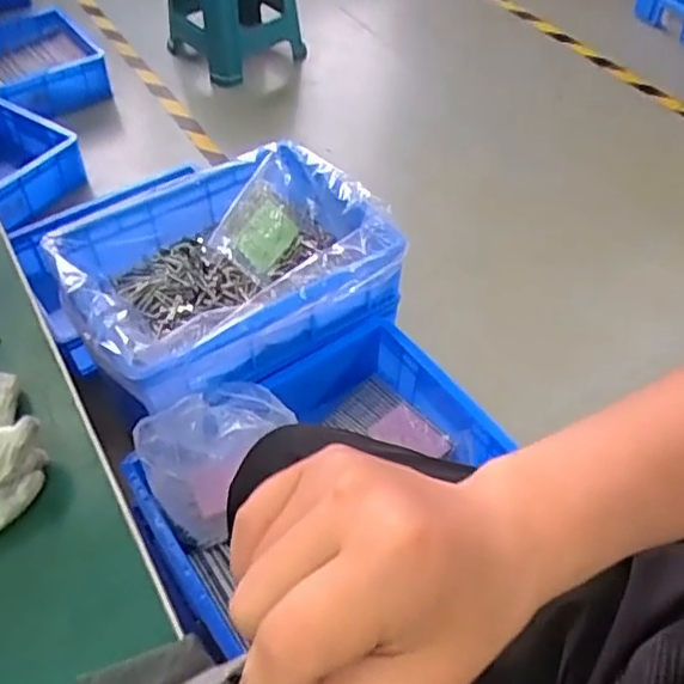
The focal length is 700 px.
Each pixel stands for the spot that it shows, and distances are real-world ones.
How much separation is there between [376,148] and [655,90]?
0.641 metres

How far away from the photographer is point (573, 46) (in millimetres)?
1543

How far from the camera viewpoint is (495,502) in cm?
22.3

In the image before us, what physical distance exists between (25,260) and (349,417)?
56.3 cm

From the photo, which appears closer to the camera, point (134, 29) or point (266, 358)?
point (266, 358)

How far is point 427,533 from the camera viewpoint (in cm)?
18.5

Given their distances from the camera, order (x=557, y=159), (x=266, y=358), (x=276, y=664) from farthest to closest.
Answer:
1. (x=557, y=159)
2. (x=266, y=358)
3. (x=276, y=664)

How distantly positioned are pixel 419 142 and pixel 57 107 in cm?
73.5

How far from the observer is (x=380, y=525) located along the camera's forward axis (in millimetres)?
183

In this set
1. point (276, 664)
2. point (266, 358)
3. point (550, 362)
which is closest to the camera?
point (276, 664)

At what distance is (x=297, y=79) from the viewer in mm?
1666

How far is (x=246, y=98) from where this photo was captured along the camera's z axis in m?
1.548

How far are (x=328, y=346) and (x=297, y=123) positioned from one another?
87.1 centimetres

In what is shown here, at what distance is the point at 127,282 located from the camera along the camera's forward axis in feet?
3.185

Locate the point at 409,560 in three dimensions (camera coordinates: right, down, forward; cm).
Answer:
(1.7, 5.6, 18.1)

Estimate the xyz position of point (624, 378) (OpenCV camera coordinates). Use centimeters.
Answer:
(63.4, 8.2, 157.6)

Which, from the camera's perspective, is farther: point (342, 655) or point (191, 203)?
point (191, 203)

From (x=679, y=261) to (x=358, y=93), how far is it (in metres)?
0.740

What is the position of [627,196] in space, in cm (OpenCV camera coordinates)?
(56.7, -28.9, 139.7)

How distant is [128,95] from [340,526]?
4.741ft

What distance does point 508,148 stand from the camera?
137.3 cm

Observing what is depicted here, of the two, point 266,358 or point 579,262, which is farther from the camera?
point 579,262

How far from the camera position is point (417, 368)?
36.50 inches
